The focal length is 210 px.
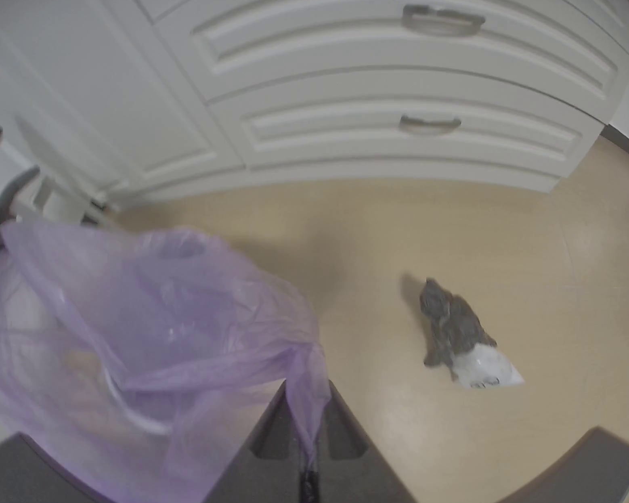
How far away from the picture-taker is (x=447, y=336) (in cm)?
24.1

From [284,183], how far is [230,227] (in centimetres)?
18.2

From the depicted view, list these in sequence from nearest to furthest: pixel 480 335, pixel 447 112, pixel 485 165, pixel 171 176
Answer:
pixel 480 335
pixel 447 112
pixel 485 165
pixel 171 176

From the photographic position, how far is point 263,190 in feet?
1.81

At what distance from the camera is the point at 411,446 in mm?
250

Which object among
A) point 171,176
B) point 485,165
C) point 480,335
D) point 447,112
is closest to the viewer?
point 480,335

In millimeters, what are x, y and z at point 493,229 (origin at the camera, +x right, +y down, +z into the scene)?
(393, -55, 381)

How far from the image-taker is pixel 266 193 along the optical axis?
543 mm

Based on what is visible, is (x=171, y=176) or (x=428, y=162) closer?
(x=428, y=162)

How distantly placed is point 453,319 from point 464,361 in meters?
0.09

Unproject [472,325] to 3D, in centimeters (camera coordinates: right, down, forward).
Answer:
(20.1, 8.8, 21.8)

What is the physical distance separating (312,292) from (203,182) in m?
0.46

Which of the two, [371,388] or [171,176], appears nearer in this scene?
[371,388]

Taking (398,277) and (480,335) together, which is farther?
(398,277)

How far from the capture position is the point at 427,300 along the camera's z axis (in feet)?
0.89

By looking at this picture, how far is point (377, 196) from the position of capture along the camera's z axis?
0.47m

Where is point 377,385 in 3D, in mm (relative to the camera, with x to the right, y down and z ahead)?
(112, 227, 310)

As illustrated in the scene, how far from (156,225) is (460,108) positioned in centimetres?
87.1

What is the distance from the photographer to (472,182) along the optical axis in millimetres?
433

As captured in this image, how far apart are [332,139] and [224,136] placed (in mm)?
226

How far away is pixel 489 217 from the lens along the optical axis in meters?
0.39

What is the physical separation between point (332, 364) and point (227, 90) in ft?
1.71

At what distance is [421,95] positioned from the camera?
281 millimetres
